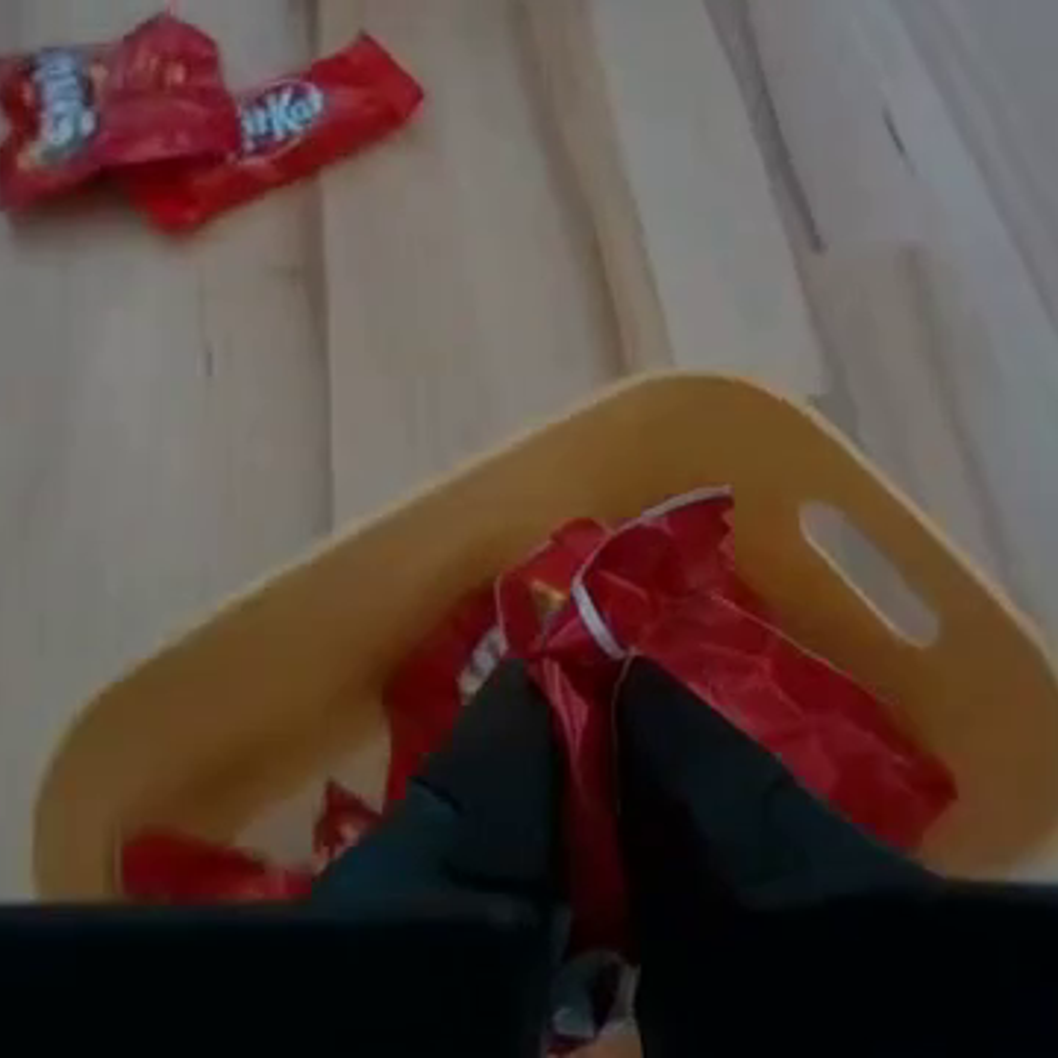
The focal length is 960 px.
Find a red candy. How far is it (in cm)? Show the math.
Location: (339, 104)
Edges: (139, 203), (405, 70)
Span in the image = √((405 - 139)² + (203 - 70)²) = 297 px
Actual span ≈ 9.0 cm
Distance = focal length · actual span / span in the image = 960 · 9.0 / 297 = 29.1 cm
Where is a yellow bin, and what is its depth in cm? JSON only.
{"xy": [233, 718], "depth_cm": 17.7}
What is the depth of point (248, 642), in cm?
16.4
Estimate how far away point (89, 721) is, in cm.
14.7
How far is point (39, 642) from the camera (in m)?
0.212
